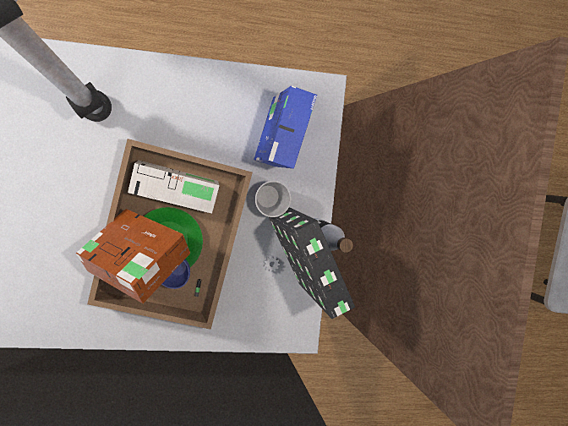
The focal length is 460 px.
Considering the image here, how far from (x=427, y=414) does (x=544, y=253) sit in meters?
0.941

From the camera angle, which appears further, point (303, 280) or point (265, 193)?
point (265, 193)

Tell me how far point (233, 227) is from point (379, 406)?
58.47 inches

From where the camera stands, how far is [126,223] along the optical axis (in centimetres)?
103.6

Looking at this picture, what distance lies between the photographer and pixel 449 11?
2.021 m

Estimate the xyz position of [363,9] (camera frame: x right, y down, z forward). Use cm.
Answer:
(32.4, -84.1, 193.8)

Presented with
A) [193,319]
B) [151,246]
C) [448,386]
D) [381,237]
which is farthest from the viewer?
[381,237]

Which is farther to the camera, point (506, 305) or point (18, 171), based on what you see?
point (18, 171)

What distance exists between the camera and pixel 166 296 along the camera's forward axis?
116.6 centimetres

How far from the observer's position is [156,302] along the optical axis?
3.813ft

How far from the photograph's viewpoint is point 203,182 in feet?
3.529

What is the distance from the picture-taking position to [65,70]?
795mm

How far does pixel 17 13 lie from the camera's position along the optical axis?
1.950ft

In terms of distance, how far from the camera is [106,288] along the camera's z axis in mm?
1131

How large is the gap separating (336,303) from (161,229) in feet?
1.350

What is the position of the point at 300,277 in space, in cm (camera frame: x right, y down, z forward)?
(3.9, 16.1, 115.2)

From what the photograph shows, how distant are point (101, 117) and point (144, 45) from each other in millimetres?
840
